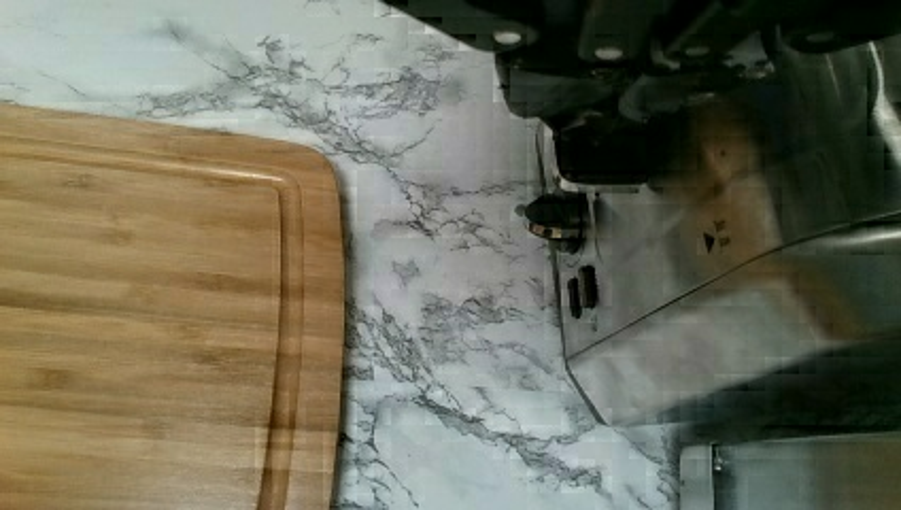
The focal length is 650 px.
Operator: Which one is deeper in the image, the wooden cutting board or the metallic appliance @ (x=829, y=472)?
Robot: I'd go with the wooden cutting board.
